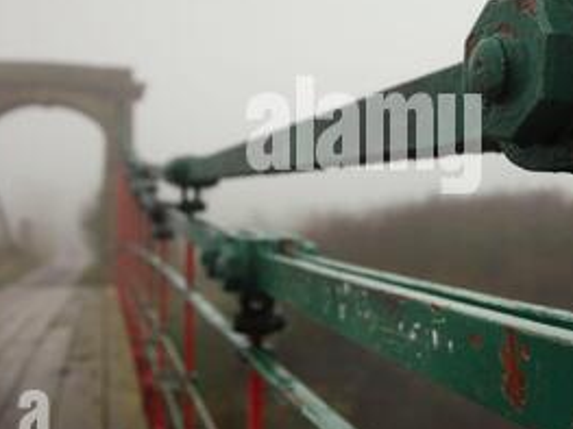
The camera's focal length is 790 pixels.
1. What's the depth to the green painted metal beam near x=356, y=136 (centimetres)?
177.8
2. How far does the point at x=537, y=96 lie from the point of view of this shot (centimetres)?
129.9
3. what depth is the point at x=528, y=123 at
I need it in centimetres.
131.2
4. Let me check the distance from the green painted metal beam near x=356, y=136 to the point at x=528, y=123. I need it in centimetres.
54.9
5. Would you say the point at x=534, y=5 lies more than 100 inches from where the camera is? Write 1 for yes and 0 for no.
0
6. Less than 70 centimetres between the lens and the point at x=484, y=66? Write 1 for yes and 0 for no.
0
